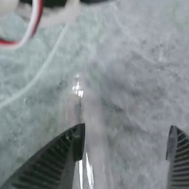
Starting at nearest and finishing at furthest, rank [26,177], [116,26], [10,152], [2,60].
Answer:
[26,177], [10,152], [2,60], [116,26]

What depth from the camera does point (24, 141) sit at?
21.6 cm

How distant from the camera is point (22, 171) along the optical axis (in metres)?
0.091

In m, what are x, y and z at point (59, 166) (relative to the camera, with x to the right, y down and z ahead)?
(-0.014, 0.029, 0.096)

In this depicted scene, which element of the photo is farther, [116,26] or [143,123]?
[116,26]

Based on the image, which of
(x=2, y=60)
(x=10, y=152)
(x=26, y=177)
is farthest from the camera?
(x=2, y=60)

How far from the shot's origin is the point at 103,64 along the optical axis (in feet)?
0.882

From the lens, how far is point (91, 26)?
29.3 cm

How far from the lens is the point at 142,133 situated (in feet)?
0.783

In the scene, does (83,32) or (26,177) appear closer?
(26,177)

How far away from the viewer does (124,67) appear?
27.3cm

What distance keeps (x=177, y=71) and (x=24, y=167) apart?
241mm

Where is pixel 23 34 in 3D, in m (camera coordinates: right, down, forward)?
(-0.081, -0.070, 0.270)

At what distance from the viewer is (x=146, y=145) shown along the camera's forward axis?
234mm

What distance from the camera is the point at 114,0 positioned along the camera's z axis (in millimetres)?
324

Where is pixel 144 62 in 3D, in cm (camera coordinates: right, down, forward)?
(6.2, -3.9, 28.1)

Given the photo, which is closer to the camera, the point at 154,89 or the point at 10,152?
the point at 10,152

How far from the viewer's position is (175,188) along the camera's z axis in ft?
0.270

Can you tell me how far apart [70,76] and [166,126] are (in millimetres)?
119

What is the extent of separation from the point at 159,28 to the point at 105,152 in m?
0.191

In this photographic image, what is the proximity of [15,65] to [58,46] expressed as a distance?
53mm

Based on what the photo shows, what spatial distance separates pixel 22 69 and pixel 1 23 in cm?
6.7

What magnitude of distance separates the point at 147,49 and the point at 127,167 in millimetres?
151
